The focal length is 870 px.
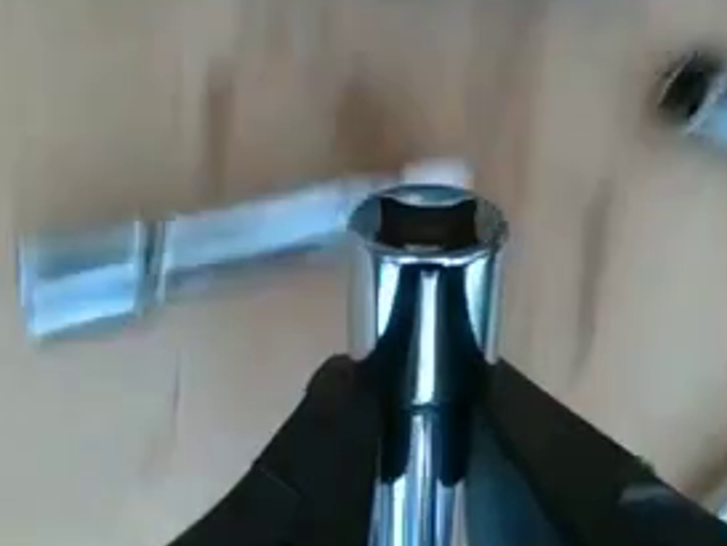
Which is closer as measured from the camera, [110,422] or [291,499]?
[291,499]

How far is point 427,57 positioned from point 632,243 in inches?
2.14

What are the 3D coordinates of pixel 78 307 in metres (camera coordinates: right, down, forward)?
(-0.044, 0.005, 0.133)

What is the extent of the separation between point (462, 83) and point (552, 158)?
0.022 m

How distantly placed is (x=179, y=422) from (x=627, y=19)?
10.5 cm

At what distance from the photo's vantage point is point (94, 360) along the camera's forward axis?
0.470 feet

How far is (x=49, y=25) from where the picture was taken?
0.125 meters

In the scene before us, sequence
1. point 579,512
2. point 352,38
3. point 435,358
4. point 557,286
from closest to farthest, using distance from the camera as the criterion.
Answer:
point 579,512
point 435,358
point 352,38
point 557,286

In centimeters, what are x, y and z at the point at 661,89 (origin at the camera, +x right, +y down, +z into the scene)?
(5.3, -3.3, 15.3)

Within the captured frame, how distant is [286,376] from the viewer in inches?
6.02

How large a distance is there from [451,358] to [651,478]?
2.3cm

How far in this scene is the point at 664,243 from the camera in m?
0.164

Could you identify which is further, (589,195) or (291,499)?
(589,195)

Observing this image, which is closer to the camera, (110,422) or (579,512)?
(579,512)

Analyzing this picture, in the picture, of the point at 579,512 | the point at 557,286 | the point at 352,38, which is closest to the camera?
the point at 579,512

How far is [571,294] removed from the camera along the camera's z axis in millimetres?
162

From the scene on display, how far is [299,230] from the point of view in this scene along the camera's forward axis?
0.464 ft

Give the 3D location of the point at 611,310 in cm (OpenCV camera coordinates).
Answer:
(4.7, 0.7, 16.6)

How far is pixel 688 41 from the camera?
0.151 metres

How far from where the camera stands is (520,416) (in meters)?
0.085

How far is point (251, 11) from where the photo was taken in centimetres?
13.1

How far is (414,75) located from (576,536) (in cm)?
9.4
